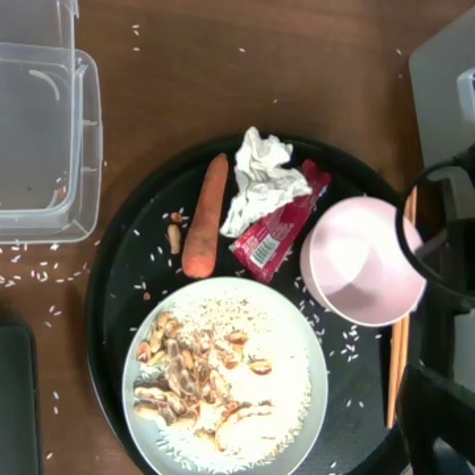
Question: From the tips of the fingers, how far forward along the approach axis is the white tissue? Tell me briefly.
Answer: Something like 32.2cm.

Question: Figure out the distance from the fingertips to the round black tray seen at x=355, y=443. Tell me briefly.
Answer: About 38.8cm from the round black tray.

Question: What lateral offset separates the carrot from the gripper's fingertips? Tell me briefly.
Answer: Looks like 0.8cm to the right.

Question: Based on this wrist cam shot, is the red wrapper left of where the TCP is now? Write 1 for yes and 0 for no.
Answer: 0

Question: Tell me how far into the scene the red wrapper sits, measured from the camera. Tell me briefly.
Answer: Roughly 41.7cm.

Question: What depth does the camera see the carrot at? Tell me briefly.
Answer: Roughly 38.7cm from the viewpoint.

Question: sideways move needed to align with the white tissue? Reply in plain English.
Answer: 7.7cm to the right to line up with the white tissue.

